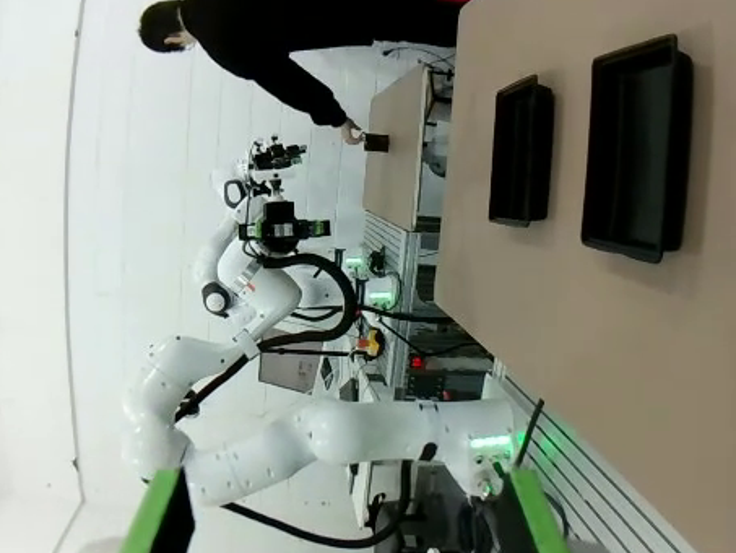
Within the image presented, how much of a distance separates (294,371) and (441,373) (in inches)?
46.54

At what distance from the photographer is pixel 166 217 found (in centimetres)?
343.4

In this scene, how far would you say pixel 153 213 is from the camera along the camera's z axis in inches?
134.41

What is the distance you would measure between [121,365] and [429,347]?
2.15 metres

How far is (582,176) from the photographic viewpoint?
0.61 meters

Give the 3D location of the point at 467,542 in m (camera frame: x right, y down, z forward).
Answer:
(0.219, 0.566, 1.147)

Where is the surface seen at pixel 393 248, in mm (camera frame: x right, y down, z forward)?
(104, -114, 2320)

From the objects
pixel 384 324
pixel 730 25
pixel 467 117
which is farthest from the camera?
pixel 384 324

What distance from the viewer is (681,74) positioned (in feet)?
1.35

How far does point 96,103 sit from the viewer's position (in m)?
3.23

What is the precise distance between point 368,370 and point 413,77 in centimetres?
122.0

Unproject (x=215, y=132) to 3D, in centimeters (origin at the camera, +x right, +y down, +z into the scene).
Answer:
(-93.3, -89.8, 344.0)

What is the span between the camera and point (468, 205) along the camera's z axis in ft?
3.27

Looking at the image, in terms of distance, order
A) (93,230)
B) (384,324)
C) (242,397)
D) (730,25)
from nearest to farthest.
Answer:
(730,25) < (384,324) < (93,230) < (242,397)

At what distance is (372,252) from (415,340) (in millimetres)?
435

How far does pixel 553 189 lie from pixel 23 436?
392.2 centimetres

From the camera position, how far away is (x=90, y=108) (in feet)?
10.58

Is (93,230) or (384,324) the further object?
(93,230)

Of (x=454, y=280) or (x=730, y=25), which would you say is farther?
(x=454, y=280)

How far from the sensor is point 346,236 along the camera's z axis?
145.07 inches

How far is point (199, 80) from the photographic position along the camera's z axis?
3.37 metres

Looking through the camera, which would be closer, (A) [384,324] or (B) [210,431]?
(A) [384,324]

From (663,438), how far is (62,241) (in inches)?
140.39
